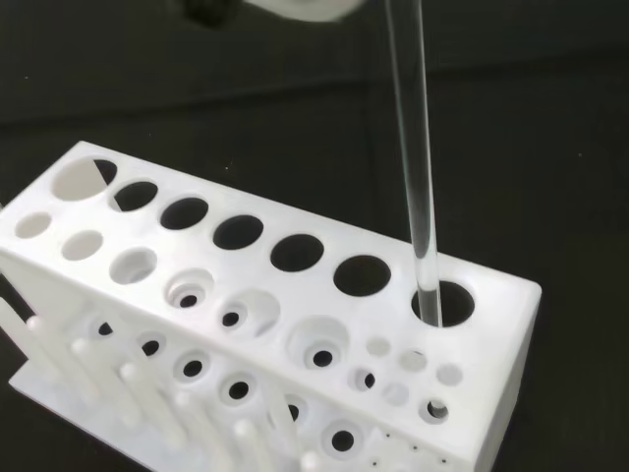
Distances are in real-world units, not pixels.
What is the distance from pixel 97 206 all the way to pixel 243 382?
109 millimetres

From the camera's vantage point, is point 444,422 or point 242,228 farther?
point 242,228

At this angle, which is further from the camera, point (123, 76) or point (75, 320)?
point (123, 76)

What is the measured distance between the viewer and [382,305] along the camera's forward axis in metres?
0.21

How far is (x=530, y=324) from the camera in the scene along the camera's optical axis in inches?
8.07

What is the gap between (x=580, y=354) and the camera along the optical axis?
0.29m

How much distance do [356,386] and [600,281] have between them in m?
0.18

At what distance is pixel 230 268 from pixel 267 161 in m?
0.19

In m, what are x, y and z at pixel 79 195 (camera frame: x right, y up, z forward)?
(-0.117, 0.021, 0.298)

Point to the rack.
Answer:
[246, 324]

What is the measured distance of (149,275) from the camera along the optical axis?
9.30 inches

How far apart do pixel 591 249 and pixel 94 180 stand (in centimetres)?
26.5

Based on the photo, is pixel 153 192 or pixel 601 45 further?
pixel 601 45

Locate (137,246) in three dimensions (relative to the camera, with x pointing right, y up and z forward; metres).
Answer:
(-0.074, -0.004, 0.248)

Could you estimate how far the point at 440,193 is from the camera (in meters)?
0.37

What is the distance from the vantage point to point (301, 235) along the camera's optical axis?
0.24 metres

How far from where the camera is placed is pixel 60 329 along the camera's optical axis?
32.4cm

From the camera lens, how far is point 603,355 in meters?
0.29
